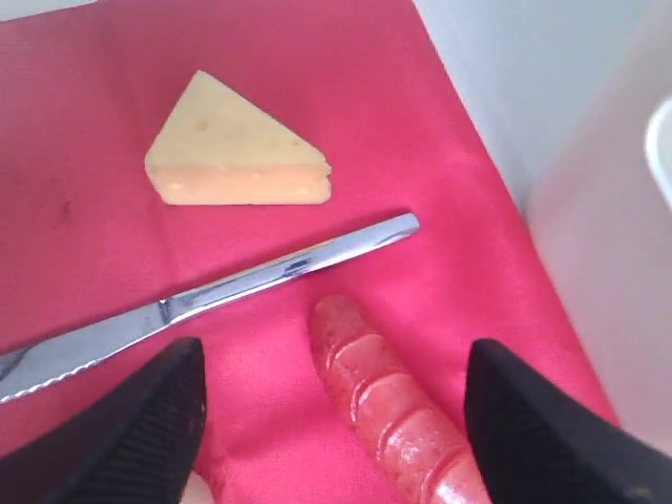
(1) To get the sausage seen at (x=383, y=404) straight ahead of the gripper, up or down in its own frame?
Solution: Down
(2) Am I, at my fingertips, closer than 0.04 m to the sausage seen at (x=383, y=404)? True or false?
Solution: False
